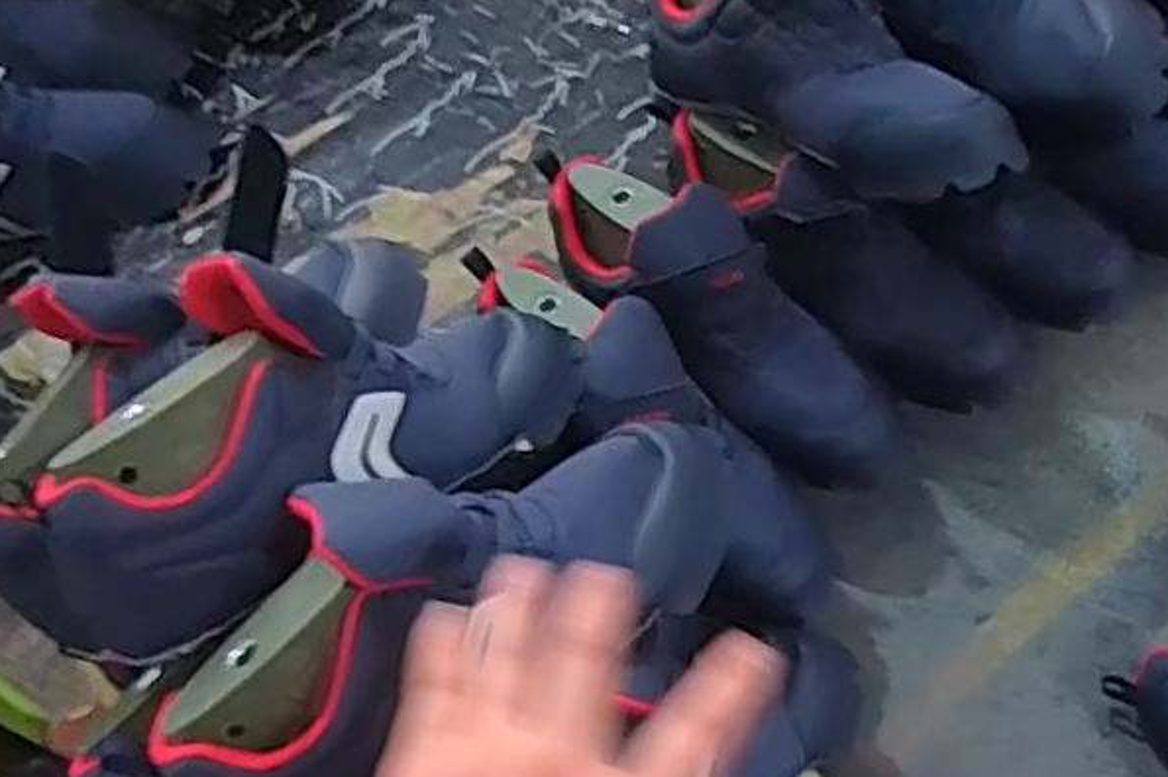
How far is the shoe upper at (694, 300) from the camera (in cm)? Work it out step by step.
Edge pixels: (535, 155), (890, 456)
Actual span ≈ 26.9 cm
Span in the image = √((890 - 535)² + (456 - 155)²) = 465 px
Focal length ≈ 1160 px
Depth = focal length · actual span / span in the image = 1160 · 26.9 / 465 = 67.1 cm
